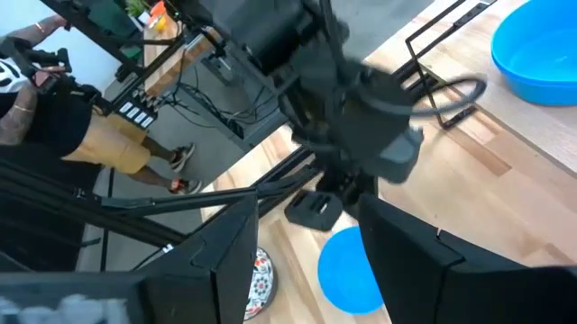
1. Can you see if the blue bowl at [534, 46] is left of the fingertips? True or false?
False.
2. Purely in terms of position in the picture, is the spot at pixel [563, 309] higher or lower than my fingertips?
Lower.
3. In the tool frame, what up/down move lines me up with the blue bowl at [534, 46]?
Up 62 mm.
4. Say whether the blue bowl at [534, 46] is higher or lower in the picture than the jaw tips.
Higher.
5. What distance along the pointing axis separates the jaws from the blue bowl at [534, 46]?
225 mm.
